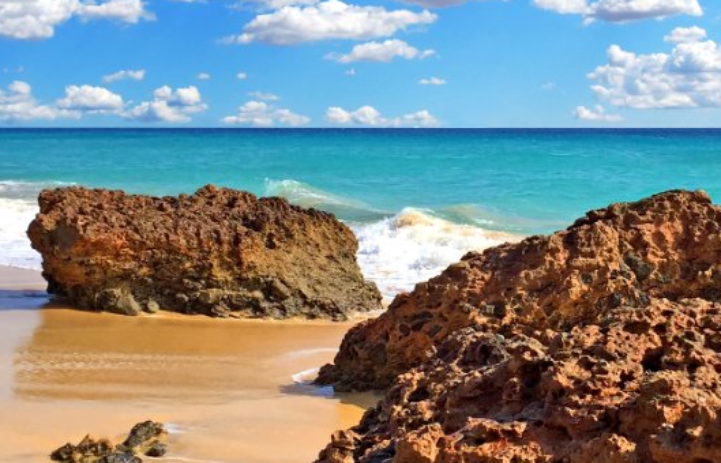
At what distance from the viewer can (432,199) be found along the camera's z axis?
3474cm

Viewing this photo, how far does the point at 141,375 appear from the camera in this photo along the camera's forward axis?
889 centimetres

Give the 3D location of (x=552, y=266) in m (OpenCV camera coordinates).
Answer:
(1.38, 0.25, 7.96)

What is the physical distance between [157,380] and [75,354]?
4.12 feet

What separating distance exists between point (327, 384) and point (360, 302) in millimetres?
3762

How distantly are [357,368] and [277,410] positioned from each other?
94 cm

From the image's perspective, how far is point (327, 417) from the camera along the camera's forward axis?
24.9 ft

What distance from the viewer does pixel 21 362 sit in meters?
9.22

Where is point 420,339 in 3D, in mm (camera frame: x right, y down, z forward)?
(443, 801, 8233)

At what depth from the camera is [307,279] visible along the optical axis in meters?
12.1

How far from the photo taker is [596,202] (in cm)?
3382

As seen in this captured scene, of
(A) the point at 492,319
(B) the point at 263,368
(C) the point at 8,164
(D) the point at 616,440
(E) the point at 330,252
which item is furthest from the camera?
(C) the point at 8,164

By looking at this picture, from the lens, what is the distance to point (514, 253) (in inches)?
323

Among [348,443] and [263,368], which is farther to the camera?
[263,368]

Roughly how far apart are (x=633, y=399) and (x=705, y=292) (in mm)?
4734

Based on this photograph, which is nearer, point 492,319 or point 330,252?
point 492,319

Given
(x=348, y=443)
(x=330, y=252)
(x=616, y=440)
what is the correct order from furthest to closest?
(x=330, y=252) > (x=348, y=443) > (x=616, y=440)

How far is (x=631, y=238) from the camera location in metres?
8.28

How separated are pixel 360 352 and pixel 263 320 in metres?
3.40

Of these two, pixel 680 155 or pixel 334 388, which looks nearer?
pixel 334 388

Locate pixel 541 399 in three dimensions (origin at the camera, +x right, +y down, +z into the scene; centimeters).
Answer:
(69, 65, 423)

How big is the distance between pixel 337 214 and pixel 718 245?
68.2ft

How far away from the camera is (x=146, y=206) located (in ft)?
41.5
